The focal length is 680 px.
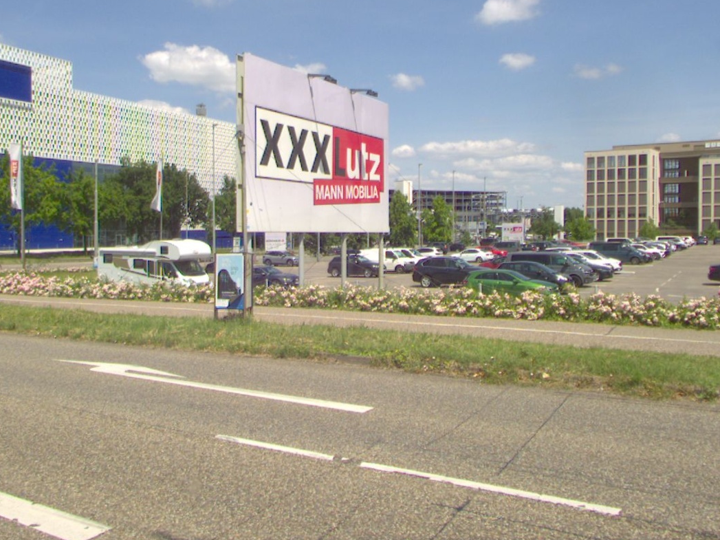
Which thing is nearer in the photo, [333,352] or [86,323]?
[333,352]

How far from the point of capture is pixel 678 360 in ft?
26.9

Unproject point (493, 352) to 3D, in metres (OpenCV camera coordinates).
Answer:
(1.63, 0.98, 8.64)

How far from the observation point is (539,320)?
1290 centimetres

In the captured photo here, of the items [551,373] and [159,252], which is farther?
[159,252]

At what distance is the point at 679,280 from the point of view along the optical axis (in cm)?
4414

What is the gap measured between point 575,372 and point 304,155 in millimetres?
12132

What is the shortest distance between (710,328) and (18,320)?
12144 millimetres

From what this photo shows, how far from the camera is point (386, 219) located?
2315 centimetres

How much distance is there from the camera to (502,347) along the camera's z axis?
8.89 meters

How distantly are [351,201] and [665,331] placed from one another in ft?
36.4

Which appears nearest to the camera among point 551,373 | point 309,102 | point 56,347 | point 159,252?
point 551,373

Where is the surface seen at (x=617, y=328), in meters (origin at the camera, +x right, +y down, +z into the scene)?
(4.28, 0.92, 11.86)

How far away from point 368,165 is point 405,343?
13397 millimetres

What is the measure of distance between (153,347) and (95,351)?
860 mm

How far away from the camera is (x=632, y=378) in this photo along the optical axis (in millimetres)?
7440

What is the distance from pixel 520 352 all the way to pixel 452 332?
84.9 inches

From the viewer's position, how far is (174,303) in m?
16.1

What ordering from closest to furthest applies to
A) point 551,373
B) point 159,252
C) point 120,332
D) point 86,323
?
point 551,373 < point 120,332 < point 86,323 < point 159,252

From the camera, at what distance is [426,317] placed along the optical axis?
525 inches

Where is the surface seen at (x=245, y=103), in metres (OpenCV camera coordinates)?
(-2.82, -3.93, 16.21)

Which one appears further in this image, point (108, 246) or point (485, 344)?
point (108, 246)

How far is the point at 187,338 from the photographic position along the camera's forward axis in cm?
1021
